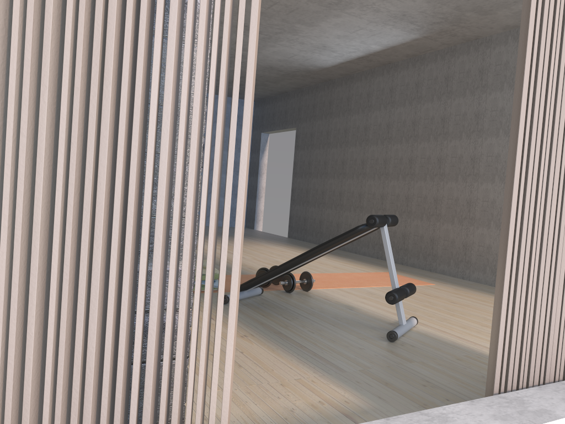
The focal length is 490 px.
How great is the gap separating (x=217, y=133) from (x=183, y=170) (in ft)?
0.35

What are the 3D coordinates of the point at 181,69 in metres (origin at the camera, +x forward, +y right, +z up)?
(1.51, -0.31, 0.44)

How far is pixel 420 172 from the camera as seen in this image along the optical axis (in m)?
6.30

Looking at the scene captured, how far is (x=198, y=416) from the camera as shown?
3.53 ft

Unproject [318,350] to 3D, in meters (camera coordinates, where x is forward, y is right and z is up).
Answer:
(2.67, 0.20, -0.75)

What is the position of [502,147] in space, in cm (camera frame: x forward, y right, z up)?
(527, 237, 69)

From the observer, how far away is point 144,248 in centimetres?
99

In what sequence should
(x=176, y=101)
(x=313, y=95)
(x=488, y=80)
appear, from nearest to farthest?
1. (x=176, y=101)
2. (x=488, y=80)
3. (x=313, y=95)

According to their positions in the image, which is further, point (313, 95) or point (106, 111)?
point (313, 95)

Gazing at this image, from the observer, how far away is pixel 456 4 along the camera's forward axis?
15.4 ft

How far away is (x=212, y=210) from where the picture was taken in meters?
1.06

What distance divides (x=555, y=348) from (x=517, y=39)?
4428 mm

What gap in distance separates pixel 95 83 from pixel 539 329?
5.18 ft

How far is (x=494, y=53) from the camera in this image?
213 inches

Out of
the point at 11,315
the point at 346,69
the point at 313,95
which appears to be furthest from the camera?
the point at 313,95

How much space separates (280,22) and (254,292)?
3.29 meters

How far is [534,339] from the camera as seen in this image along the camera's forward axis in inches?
65.2

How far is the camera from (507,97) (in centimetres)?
524

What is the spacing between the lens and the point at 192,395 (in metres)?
1.08

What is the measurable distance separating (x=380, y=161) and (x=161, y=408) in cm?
629

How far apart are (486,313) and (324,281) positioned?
151 centimetres

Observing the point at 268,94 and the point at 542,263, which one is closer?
the point at 542,263

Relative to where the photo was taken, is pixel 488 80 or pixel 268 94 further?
pixel 268 94
